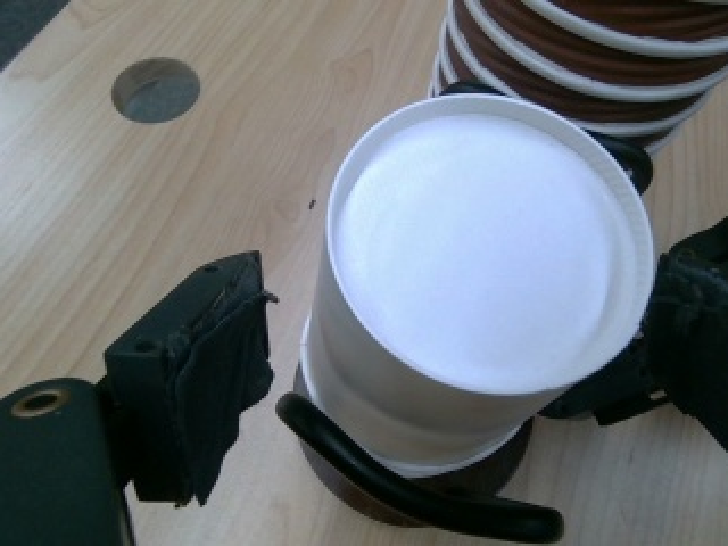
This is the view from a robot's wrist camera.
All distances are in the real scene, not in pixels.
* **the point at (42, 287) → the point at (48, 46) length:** 16.0 centimeters
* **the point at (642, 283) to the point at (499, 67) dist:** 7.5 centimeters
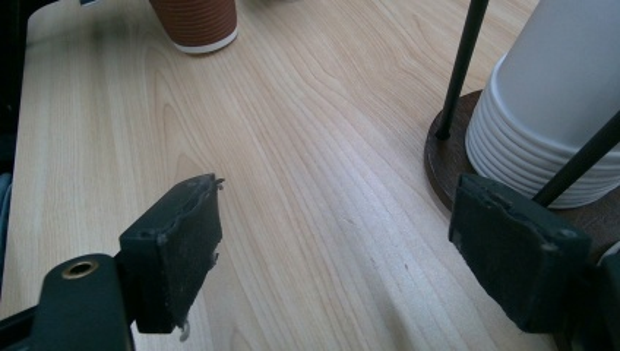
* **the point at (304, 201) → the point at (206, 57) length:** 17.5 centimeters
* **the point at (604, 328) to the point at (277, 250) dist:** 14.5 centimeters
